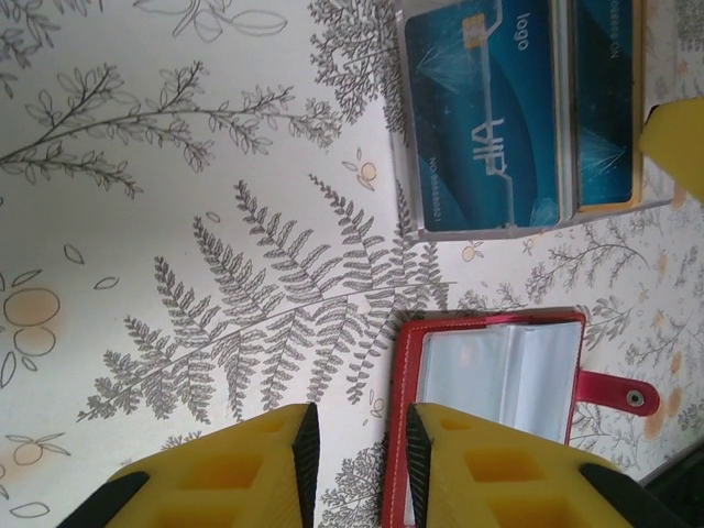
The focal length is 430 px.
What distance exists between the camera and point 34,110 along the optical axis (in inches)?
4.62

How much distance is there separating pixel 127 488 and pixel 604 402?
30.2 centimetres

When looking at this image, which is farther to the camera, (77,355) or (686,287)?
(686,287)

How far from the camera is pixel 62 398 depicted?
12.8 cm

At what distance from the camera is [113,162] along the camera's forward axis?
12.9 cm

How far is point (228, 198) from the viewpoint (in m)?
0.150

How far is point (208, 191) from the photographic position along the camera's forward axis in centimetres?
14.6

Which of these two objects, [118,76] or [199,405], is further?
[199,405]

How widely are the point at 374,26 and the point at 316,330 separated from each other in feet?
0.417

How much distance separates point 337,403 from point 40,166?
0.443ft

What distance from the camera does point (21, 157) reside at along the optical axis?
11.7 centimetres

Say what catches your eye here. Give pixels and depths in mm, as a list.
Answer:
- blue card [484,122]: 165 mm
- gold chip [473,33]: 159 mm
- card holder [501,380]: 229 mm

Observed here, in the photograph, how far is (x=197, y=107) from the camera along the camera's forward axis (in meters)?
0.141

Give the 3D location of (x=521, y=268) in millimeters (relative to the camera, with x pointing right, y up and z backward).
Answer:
(96, -2, -246)

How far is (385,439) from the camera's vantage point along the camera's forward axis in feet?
0.660

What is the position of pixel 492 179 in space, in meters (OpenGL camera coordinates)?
(0.054, 0.033, -0.168)

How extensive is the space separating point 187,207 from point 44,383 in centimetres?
6.7

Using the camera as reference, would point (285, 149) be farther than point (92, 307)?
Yes
